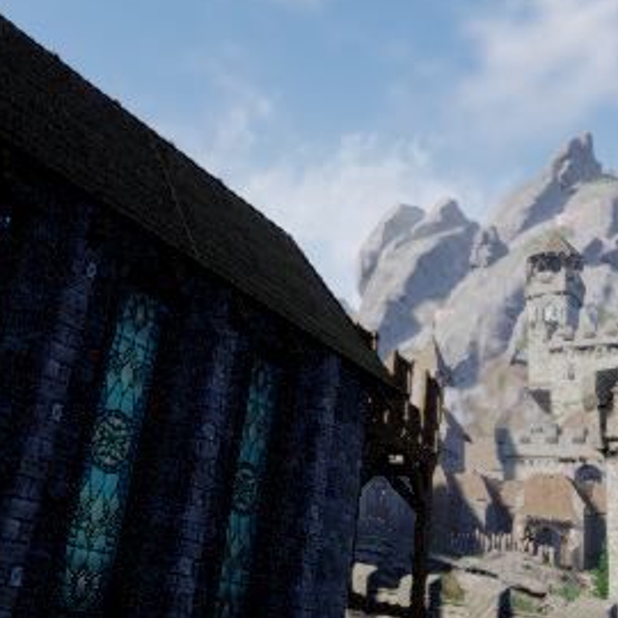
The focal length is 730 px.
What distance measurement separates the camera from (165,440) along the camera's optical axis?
33.7 ft

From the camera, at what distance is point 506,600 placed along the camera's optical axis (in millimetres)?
33113

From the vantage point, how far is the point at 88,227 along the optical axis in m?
9.35

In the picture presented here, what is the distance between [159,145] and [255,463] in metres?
5.96

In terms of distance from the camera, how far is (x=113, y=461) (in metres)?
9.84

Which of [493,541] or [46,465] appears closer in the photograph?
[46,465]

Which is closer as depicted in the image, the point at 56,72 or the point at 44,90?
the point at 44,90

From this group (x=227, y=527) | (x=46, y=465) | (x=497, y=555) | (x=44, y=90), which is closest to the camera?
(x=46, y=465)

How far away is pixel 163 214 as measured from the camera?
438 inches

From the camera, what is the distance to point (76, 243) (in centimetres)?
916

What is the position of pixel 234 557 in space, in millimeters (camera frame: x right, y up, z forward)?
(-1275, -4005, 11749)

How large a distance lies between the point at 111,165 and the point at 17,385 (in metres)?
3.81

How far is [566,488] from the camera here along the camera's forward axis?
79888mm

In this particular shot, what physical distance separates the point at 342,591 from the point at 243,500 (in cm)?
340

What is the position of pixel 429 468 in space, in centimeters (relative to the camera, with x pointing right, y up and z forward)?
(315, -454, 2192)

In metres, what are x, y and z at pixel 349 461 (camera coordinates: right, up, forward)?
(0.64, -3.01, 14.88)

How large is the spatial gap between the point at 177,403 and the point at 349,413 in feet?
16.9

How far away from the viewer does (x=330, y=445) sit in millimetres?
13602

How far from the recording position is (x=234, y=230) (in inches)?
538

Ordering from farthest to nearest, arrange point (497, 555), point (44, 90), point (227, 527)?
point (497, 555), point (227, 527), point (44, 90)

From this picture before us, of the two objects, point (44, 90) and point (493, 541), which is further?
point (493, 541)

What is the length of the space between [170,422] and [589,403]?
35589 millimetres

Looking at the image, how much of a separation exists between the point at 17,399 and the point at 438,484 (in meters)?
79.1
